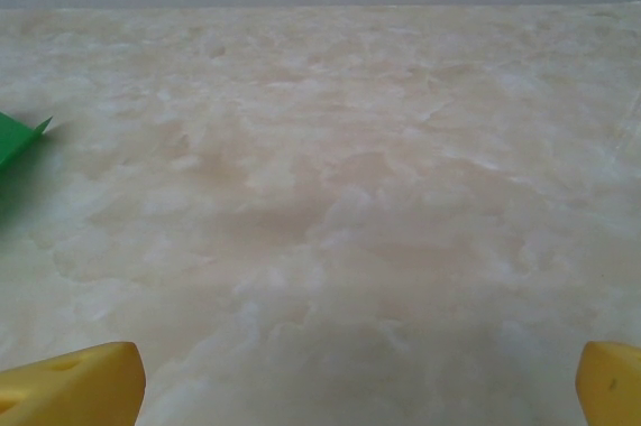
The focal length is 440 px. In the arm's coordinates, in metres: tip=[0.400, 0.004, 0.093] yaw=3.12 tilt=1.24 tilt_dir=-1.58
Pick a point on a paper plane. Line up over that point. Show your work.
Paper plane: pixel (17, 137)
Going straight down, the gripper lands: below the picture
Gap right in the picture ≈ -0.208 m
Gap up in the picture ≈ 0.171 m
Picture right, in the arm's axes = (cos(yaw), sin(yaw)) = (cos(3.12), sin(3.12)) = (-1.000, 0.022)
Picture up, in the arm's axes = (-sin(yaw), cos(yaw)) = (-0.022, -1.000)
Move = gap right * picture right + gap up * picture up = -0.208 * (-1.000, 0.022) + 0.171 * (-0.022, -1.000) = (0.204, -0.176) m
Target = tip + move = (0.400, 0.004) + (0.204, -0.176) = (0.604, -0.172) m
Distance to move = sqrt(0.204^2 + (-0.176)^2) = 0.269 m
Lined up already (within 0.02 m)? 0.269 >= 0.02, so no
